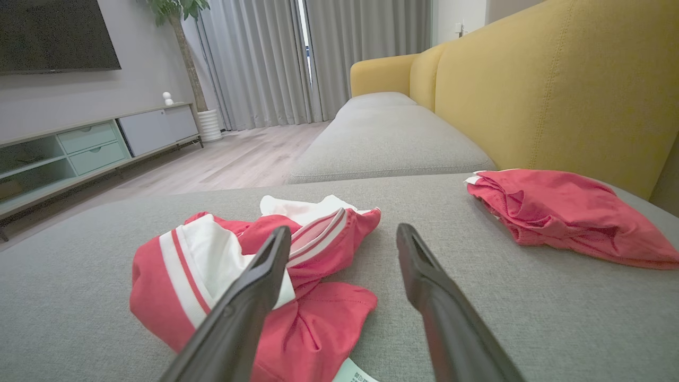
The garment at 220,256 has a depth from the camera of 0.6 feet.
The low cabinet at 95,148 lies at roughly 6.1 feet from the camera.
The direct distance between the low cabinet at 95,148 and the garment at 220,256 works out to 7.9 feet.
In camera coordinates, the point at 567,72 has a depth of 1.6 feet.
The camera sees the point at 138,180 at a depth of 6.9 feet.
